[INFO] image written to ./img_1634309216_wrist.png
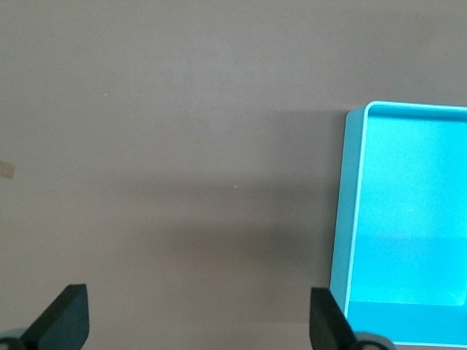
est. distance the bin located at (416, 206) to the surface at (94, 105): 52 cm
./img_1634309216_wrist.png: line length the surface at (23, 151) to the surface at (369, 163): 53 cm
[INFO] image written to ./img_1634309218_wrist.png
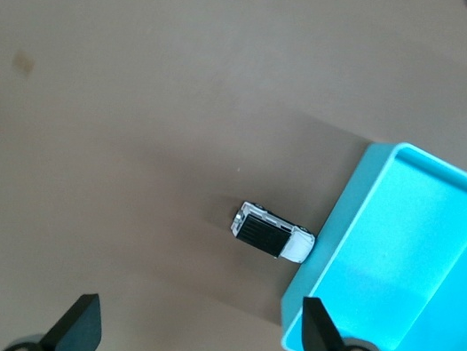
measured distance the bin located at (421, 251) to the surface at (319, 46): 36 cm
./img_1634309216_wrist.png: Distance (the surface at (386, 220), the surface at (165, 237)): 34 cm
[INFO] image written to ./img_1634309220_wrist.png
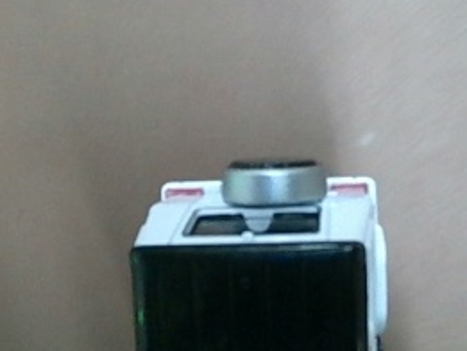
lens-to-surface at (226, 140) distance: 20 cm
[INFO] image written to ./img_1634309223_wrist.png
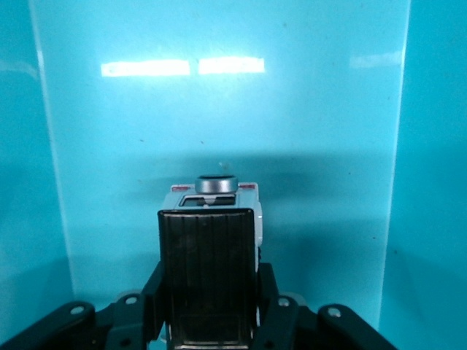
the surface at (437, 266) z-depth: 15 cm
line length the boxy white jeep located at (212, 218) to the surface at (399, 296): 14 cm
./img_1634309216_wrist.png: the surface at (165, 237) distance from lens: 59 cm
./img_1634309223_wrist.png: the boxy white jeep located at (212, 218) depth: 12 cm
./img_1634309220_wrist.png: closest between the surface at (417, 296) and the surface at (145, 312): the surface at (145, 312)
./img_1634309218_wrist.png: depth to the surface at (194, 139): 52 cm
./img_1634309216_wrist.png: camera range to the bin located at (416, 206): 59 cm
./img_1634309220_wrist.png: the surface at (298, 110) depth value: 20 cm
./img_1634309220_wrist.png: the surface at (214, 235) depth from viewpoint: 13 cm
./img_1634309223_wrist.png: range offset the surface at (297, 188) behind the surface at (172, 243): 6 cm
